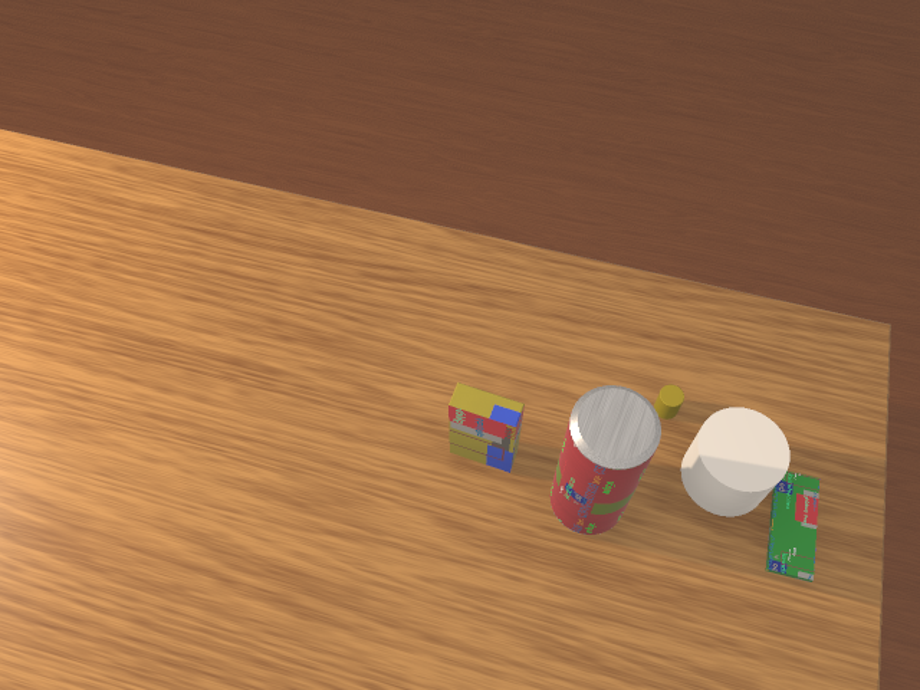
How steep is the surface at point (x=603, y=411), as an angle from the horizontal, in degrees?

0 deg

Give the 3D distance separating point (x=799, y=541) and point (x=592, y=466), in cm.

20 centimetres

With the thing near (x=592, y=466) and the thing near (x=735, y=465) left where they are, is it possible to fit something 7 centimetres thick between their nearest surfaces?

no

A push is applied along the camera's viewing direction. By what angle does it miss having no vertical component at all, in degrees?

61 deg

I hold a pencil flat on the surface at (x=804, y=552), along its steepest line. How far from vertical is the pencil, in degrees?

90 deg

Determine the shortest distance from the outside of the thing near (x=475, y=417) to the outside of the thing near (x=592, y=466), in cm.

3 centimetres

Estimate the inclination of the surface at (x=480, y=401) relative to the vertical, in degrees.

90 deg

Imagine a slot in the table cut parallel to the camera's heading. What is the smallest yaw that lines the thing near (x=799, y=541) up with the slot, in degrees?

15 deg

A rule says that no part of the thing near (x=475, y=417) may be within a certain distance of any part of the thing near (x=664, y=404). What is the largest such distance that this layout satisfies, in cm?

11 centimetres

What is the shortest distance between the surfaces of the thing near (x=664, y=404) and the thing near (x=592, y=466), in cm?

6 centimetres

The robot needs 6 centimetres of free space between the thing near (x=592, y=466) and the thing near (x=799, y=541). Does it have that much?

yes

